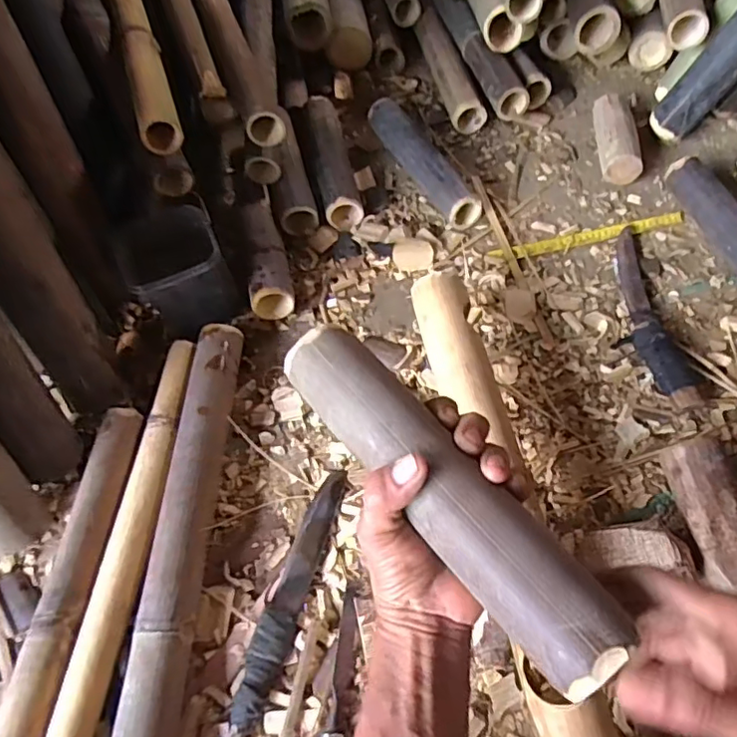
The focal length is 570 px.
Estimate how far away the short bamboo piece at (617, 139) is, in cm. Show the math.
Edges: (607, 93), (625, 185)
Actual size ≈ 14.8 cm
Apparent size = √((625 − 607)² + (185 − 93)²) = 94 px
Distance from the camera = focal length × actual size ÷ apparent size = 570 × 14.8 ÷ 94 = 89.7 cm
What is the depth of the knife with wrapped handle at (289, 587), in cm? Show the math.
Edges: (338, 469), (235, 736)
Actual size ≈ 29.9 cm
Apparent size = √((338 − 235)² + (736 − 469)²) = 286 px
Distance from the camera = focal length × actual size ÷ apparent size = 570 × 29.9 ÷ 286 = 59.6 cm
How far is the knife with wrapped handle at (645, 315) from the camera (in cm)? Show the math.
Edges: (619, 233), (698, 408)
Actual size ≈ 25.3 cm
Apparent size = √((698 − 619)² + (408 − 233)²) = 192 px
Distance from the camera = focal length × actual size ÷ apparent size = 570 × 25.3 ÷ 192 = 75.1 cm
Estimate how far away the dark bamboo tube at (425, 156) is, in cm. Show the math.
Edges: (374, 103), (474, 225)
Actual size ≈ 24.6 cm
Apparent size = √((474 − 374)² + (225 − 103)²) = 158 px
Distance from the camera = focal length × actual size ÷ apparent size = 570 × 24.6 ÷ 158 = 88.7 cm
